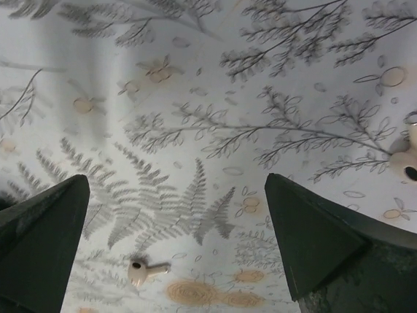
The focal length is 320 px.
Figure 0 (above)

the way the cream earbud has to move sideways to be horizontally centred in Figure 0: left.
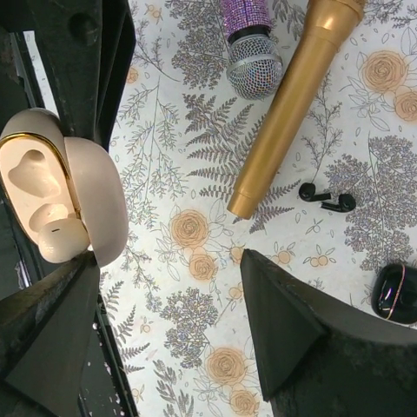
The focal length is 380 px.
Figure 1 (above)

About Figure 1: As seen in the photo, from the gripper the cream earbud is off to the left.
